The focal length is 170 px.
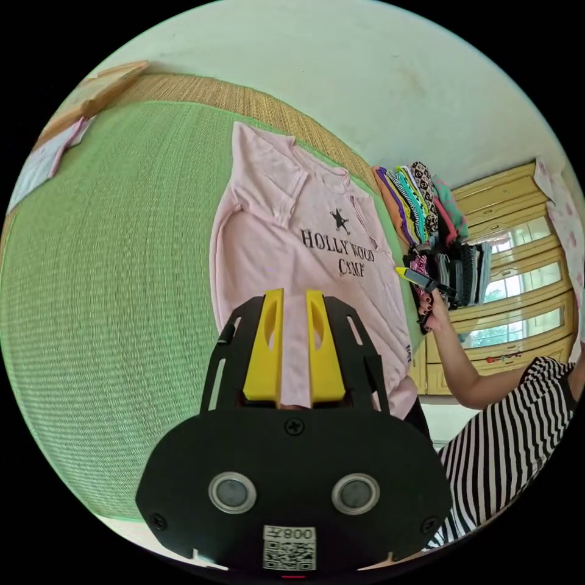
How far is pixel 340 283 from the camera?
292 millimetres

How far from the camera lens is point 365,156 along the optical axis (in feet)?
2.056

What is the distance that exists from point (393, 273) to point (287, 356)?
0.437 meters

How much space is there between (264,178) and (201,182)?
0.339 feet

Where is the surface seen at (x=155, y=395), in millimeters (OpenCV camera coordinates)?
(-127, 89, 110)

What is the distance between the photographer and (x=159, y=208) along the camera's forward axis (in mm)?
139

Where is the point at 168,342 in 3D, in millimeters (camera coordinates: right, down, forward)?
(-116, 41, 129)

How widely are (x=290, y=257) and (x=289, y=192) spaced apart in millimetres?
127

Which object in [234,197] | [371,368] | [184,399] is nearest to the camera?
[371,368]

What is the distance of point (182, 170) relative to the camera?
0.156m

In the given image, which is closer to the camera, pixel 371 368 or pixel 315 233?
pixel 371 368

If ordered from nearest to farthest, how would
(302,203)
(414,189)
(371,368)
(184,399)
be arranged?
(371,368), (184,399), (302,203), (414,189)

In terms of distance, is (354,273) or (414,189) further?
(414,189)

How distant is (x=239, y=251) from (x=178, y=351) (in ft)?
0.411

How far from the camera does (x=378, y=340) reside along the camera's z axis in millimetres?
333

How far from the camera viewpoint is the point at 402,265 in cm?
58.7

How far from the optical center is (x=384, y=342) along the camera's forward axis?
1.155ft

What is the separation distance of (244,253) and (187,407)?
17.6 cm

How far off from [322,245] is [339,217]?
11.8cm

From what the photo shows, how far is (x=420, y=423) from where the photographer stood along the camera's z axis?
321 mm

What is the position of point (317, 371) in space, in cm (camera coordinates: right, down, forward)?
(1.0, 3.2, 7.0)

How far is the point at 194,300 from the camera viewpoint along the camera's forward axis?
0.152m

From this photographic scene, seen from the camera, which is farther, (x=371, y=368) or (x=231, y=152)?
(x=231, y=152)
